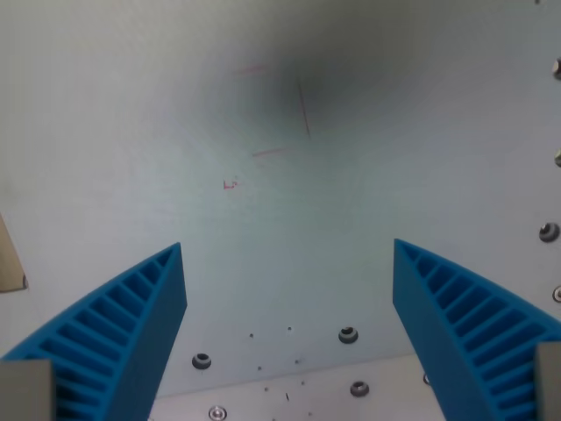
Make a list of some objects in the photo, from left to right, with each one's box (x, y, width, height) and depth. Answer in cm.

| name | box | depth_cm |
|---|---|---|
| brown wooden block | [0, 215, 25, 78] | 46.8 |
| metal screw | [192, 353, 19, 17] | 49.5 |
| metal screw | [338, 327, 21, 17] | 48.6 |
| metal screw | [350, 381, 19, 16] | 50.3 |

